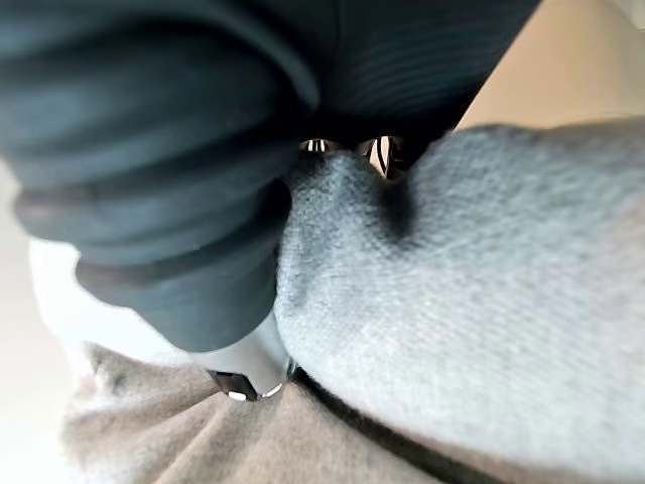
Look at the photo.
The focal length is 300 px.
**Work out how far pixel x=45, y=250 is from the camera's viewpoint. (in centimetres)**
10.8 centimetres.

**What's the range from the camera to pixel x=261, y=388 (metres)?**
0.086 metres.

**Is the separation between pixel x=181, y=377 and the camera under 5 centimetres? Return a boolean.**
False

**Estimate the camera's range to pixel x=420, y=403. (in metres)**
0.063 metres.

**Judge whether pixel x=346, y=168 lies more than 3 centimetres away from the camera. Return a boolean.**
True

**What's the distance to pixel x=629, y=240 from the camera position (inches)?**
1.6 inches.

